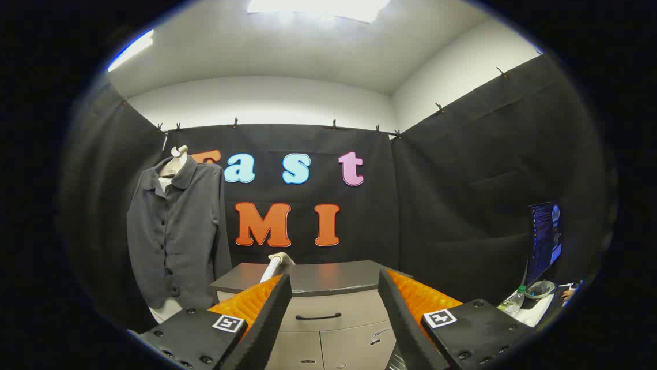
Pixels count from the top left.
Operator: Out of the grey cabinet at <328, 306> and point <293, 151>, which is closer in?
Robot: grey cabinet at <328, 306>
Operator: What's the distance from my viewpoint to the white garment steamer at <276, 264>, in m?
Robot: 0.58
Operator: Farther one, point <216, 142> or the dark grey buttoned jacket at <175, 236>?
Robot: point <216, 142>
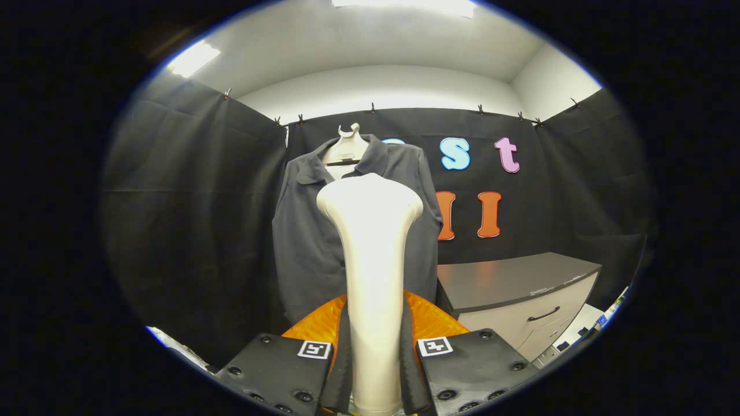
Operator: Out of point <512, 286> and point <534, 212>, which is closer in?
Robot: point <512, 286>
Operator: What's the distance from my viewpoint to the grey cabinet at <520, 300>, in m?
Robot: 0.29
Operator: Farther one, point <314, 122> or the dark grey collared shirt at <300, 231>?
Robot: point <314, 122>
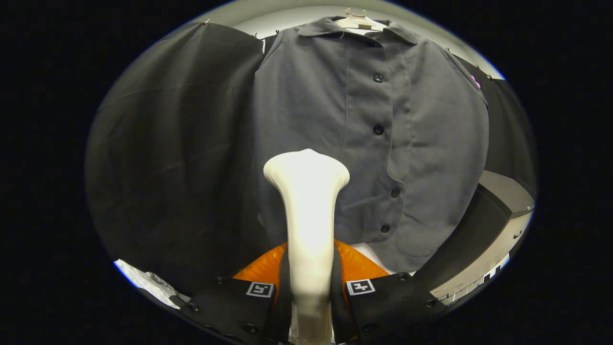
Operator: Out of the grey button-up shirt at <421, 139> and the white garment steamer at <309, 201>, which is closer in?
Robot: white garment steamer
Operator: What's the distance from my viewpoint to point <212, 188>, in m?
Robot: 0.66
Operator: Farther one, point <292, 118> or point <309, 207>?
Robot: point <292, 118>
